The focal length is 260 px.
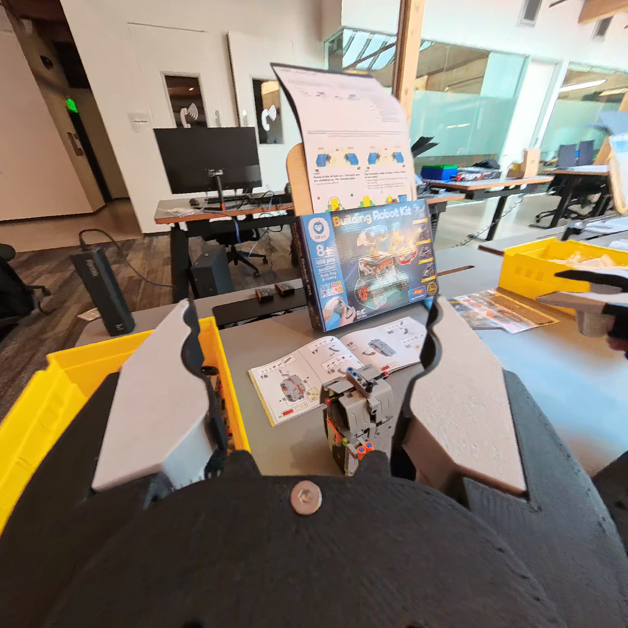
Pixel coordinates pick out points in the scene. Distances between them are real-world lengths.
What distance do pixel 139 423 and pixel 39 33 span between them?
7.451m

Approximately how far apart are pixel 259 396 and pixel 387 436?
20.2 centimetres

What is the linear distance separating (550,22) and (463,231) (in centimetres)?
436.4

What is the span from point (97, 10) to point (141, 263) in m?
2.764

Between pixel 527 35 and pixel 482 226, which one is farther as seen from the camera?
pixel 527 35

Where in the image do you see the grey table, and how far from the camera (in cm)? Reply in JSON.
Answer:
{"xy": [560, 374], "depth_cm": 43.4}

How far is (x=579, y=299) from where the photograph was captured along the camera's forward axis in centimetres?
32.5

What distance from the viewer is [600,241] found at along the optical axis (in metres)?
1.023

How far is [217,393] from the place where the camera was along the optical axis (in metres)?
0.390

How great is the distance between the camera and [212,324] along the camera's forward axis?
1.377 ft

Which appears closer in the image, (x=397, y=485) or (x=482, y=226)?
(x=397, y=485)

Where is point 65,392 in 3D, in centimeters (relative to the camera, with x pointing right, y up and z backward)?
(-32.9, -10.4, -35.0)

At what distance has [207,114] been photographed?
3.703m

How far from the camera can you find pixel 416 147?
69.63 inches

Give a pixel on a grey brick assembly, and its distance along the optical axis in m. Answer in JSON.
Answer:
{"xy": [357, 414], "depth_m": 0.256}

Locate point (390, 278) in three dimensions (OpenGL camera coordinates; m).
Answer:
(0.167, 0.076, -0.572)

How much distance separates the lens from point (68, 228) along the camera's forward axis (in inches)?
181.10

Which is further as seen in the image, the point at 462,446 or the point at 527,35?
the point at 527,35

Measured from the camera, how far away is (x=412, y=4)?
245.0 centimetres
